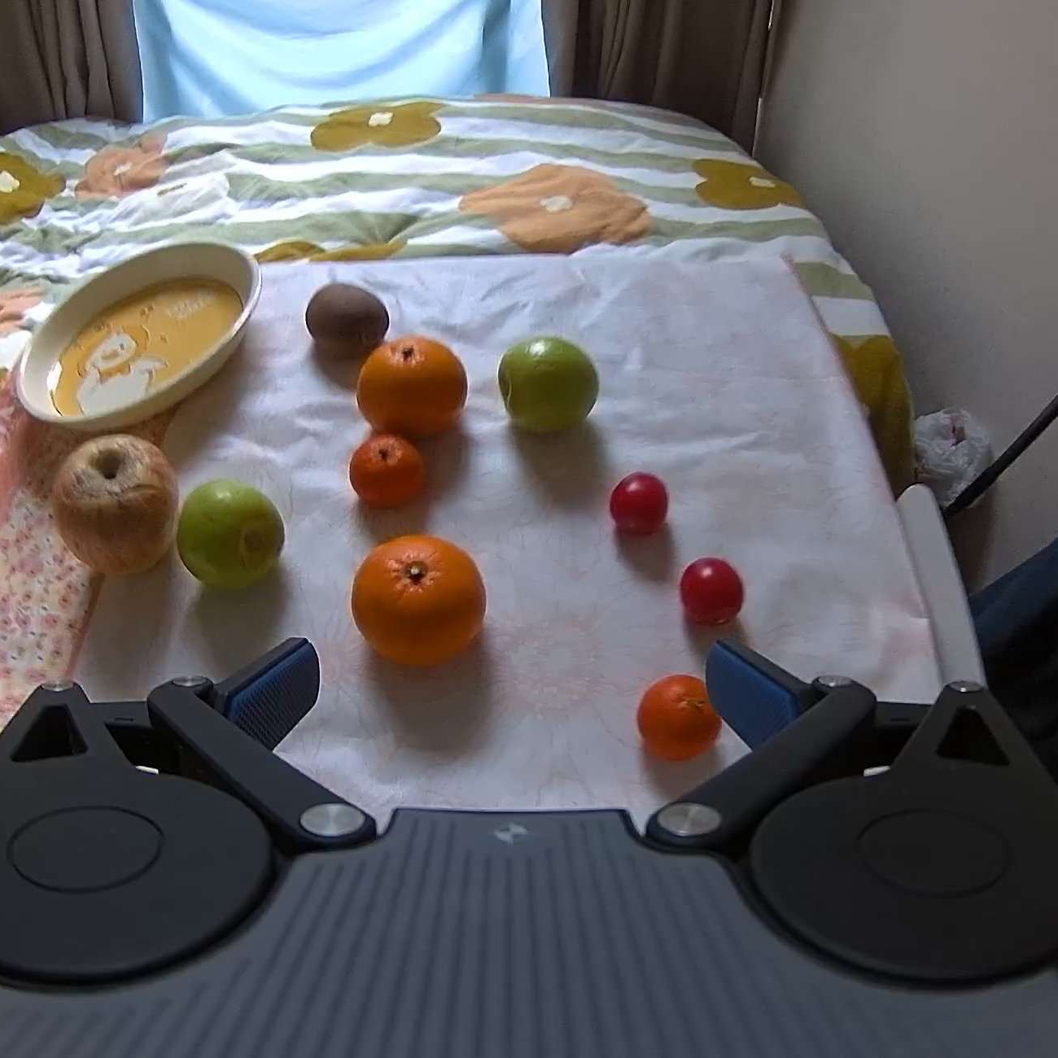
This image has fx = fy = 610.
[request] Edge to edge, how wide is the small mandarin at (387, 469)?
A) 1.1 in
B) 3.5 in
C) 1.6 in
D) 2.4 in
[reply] C)
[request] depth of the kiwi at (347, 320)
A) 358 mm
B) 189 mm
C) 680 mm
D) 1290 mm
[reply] A)
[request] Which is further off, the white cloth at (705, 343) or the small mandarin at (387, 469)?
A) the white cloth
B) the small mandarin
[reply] A)
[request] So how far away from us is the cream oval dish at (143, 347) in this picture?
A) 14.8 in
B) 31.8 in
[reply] A)
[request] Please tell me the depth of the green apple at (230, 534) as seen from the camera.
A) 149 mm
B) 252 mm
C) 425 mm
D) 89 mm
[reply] B)
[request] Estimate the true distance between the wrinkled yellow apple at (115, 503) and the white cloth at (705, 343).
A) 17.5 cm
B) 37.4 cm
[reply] B)
